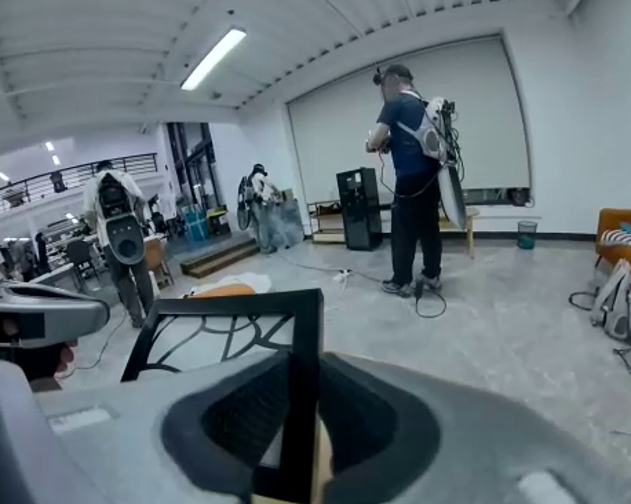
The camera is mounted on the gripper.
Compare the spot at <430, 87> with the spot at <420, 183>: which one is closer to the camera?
spot at <420, 183>

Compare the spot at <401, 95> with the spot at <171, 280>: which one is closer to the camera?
spot at <401, 95>

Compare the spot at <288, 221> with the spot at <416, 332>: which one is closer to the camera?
spot at <416, 332>

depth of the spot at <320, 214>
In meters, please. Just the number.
3.61

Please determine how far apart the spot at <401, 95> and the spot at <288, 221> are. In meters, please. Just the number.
2.78

